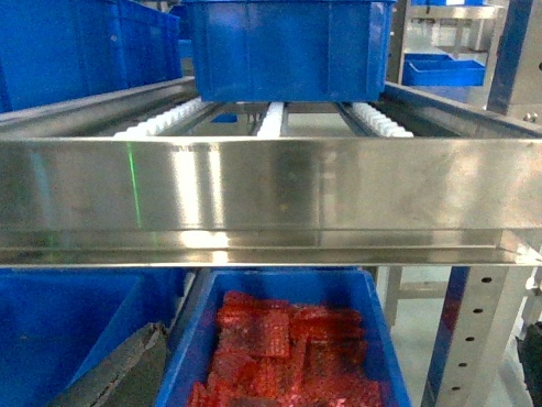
What's the camera's distance to the perforated steel post located at (480, 349)? Report lengths in m.
0.563m
If you measured straight from the perforated steel post located at (480, 349) to pixel (406, 173) with a ruler, what would you get? Report lengths in m.
0.386m
Measure how far pixel (350, 20) and pixel (352, 345) are from each other. Report lengths in m.
0.595m
2m — is pixel (352, 345) closer than that to the camera? Yes or no?
yes
Give me the depth of pixel (356, 386). Report lengths in m.
0.697m
What's the depth to pixel (491, 334)? Report lengths in m.
0.550m
